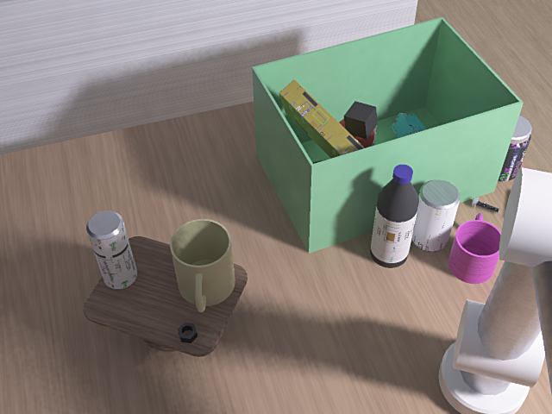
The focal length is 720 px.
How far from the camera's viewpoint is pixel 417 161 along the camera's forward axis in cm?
118.7

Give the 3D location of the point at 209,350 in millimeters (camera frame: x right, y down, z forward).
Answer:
(-97, 209, 1043)

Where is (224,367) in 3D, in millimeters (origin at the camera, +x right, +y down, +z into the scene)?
(-80, 251, 1118)

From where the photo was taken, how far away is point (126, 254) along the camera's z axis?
3.492 ft

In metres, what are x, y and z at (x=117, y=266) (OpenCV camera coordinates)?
(-0.236, 0.089, 1.068)

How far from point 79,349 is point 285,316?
1.091 feet

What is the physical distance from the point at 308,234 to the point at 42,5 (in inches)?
29.17

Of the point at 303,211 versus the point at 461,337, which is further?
the point at 303,211

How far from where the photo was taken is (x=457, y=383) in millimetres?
1057

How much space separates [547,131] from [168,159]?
1.569 m

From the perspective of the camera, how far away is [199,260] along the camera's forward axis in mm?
1143

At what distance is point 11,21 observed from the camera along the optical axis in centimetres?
147.0

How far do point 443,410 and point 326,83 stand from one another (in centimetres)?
62.1

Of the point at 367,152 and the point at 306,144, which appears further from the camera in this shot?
the point at 306,144

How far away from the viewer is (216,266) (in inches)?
40.41

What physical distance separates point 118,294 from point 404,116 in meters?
0.659

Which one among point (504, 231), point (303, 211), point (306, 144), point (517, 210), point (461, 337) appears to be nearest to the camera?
point (517, 210)

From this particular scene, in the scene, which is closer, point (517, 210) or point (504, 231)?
point (517, 210)

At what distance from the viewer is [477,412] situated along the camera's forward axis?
1.035m

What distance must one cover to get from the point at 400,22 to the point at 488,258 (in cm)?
82.0

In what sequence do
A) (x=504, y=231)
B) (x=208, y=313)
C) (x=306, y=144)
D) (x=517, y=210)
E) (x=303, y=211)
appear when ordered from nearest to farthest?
(x=517, y=210), (x=504, y=231), (x=208, y=313), (x=303, y=211), (x=306, y=144)

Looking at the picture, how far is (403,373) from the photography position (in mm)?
1107

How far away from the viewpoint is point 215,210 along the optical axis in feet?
4.352
